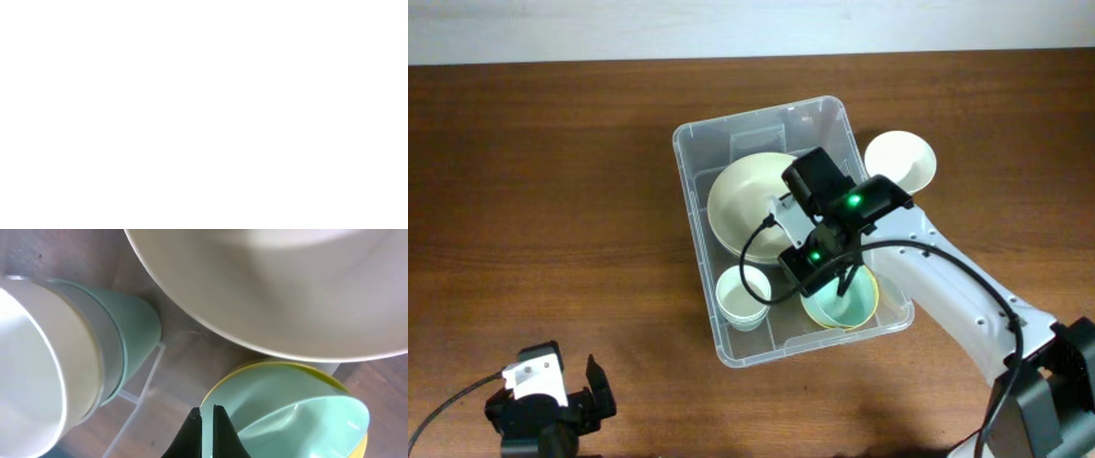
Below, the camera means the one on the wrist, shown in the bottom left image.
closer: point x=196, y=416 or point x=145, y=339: point x=196, y=416
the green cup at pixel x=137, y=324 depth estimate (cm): 14
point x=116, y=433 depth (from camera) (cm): 25
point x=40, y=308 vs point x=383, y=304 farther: point x=383, y=304
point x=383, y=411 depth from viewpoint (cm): 19
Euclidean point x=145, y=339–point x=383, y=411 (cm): 22
